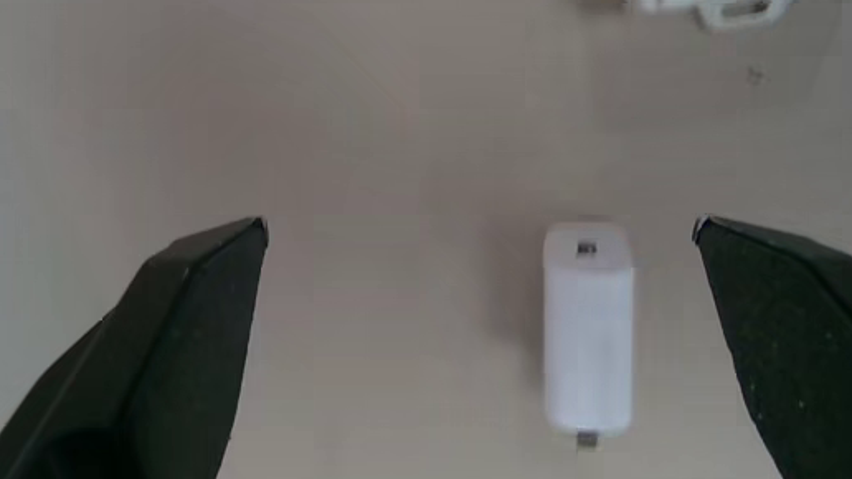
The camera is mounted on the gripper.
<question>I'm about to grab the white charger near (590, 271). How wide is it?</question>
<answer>2.2 centimetres.</answer>
